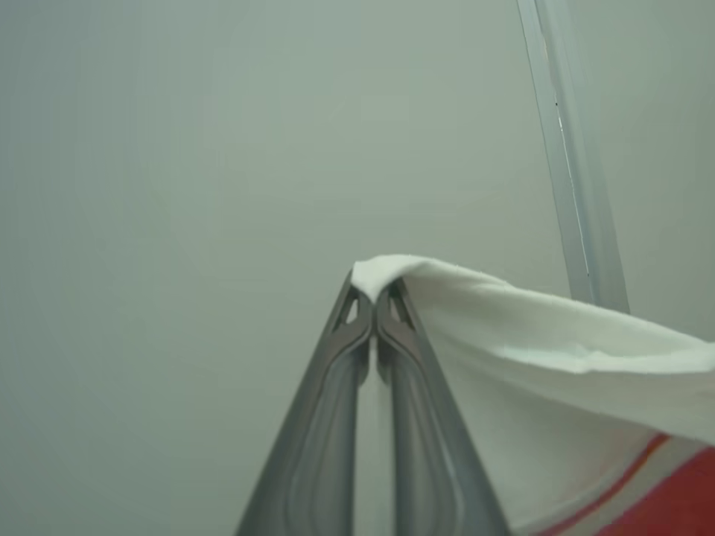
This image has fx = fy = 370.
How far do you reckon the silver rail @ (573, 163) is from the plain pale backdrop @ (108, 185)?
about 59.1 cm
What is the distance between the camera and the spot at (182, 68)?
about 43.8 cm
In this photo, does the silver rail @ (573, 163) lie less than 40 cm from the point the shot was taken from? (Y/N)
N
Q: distance between the spot at (664, 106) and the spot at (182, 68)?
about 64.5 cm
Please determine how far apart the spot at (518, 274) and the spot at (19, 209) are.
about 60.2 cm
At what distance from the camera does the spot at (19, 209) appear?
about 41.1 cm
From where this photo was taken, how far away is the plain pale backdrop @ (108, 185)?
about 42.4 cm
